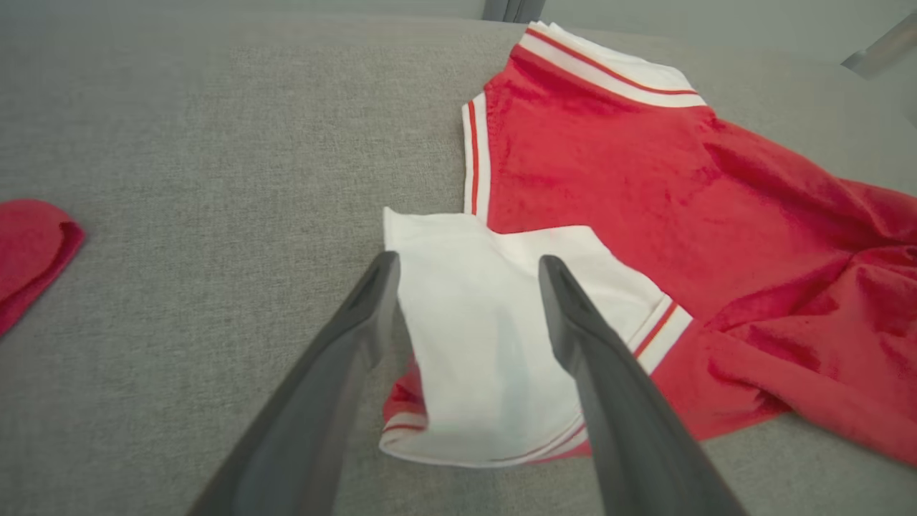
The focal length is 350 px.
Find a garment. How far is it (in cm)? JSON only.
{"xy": [498, 416], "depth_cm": 11.3}
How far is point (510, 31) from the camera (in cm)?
28.8
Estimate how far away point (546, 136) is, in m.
0.22
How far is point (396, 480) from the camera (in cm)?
13.4
